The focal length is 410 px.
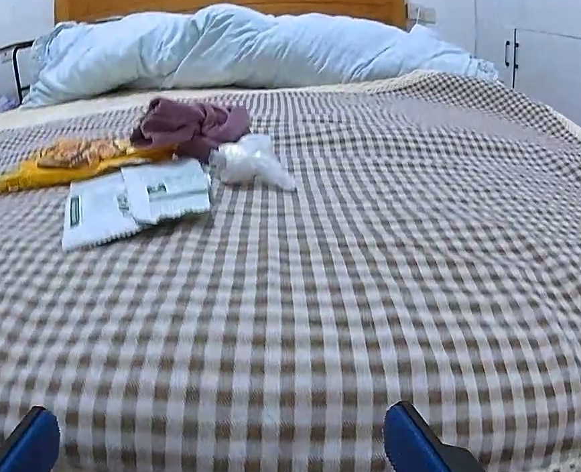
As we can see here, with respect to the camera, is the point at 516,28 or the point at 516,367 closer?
the point at 516,367

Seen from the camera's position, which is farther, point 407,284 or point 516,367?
point 407,284

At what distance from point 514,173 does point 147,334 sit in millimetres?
412

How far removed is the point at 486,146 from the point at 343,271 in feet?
1.174

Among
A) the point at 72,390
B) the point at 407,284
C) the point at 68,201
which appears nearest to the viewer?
the point at 72,390

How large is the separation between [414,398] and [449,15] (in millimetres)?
2296

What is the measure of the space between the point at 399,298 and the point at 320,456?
9.5 centimetres

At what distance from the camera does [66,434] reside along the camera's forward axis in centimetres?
13.6

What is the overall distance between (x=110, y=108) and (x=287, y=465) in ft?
3.353

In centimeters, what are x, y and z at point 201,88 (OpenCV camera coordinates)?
(-22.5, -40.2, 104.5)

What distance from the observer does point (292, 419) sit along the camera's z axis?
0.491 ft

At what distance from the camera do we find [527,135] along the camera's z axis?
23.05 inches

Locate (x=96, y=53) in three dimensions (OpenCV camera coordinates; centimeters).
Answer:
(-57.0, -59.0, 109.3)

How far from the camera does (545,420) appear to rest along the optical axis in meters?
0.149

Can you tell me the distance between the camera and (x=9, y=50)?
5.048 feet

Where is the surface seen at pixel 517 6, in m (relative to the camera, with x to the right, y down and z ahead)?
(1.065, -1.058, 1.454)

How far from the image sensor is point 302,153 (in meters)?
0.449

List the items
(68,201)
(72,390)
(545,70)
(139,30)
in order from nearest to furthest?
(72,390) → (68,201) → (139,30) → (545,70)

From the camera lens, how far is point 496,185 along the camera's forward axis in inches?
14.98

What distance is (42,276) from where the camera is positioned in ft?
0.711

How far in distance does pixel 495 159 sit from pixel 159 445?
0.472 m

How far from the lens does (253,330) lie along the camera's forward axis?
18.3 centimetres

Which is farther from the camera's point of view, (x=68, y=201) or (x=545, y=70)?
(x=545, y=70)
